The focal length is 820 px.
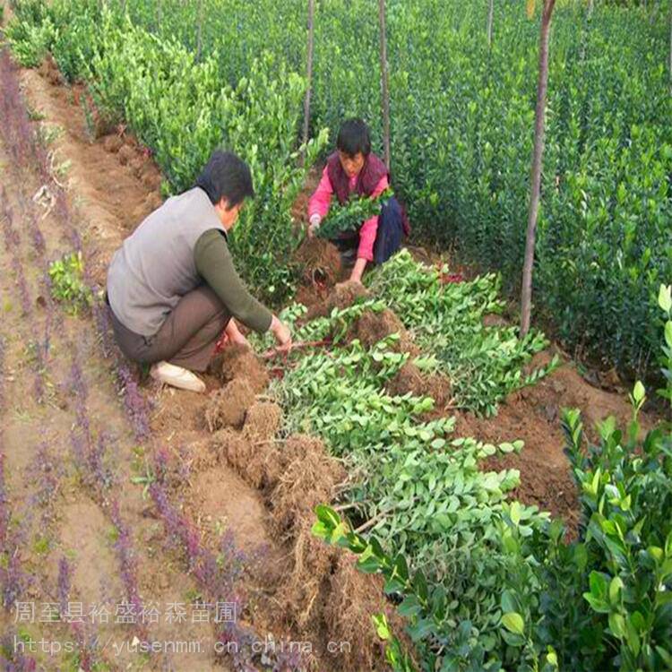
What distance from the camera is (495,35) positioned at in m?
10.1

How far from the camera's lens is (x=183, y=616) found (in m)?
2.81

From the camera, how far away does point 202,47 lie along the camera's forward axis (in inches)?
378

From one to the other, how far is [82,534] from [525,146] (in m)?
3.69

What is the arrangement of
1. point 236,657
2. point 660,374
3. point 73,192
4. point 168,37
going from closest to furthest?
1. point 236,657
2. point 660,374
3. point 73,192
4. point 168,37

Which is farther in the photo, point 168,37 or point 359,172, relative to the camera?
point 168,37

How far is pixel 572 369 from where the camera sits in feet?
13.9

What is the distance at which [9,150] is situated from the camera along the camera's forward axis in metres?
7.38

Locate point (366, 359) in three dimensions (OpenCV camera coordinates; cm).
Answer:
(14, 11, 378)

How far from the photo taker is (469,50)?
9.12 meters

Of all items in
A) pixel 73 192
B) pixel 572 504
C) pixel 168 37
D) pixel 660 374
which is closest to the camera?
pixel 572 504

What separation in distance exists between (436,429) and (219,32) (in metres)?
8.40

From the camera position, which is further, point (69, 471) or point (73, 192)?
point (73, 192)

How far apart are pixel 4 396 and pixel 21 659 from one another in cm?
170

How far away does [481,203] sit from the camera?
5.02 meters

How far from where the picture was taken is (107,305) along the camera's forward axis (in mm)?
4152

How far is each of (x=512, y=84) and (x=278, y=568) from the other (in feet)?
18.2

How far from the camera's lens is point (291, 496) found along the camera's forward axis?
3035 millimetres

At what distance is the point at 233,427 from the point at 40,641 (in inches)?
44.8

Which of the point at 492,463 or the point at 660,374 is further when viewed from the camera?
the point at 660,374

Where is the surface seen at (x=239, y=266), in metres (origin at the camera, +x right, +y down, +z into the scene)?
(-0.55, -0.39, 4.64)

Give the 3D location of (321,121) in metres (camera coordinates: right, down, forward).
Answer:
(-0.14, -1.97, 7.55)

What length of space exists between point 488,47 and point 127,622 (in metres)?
7.79
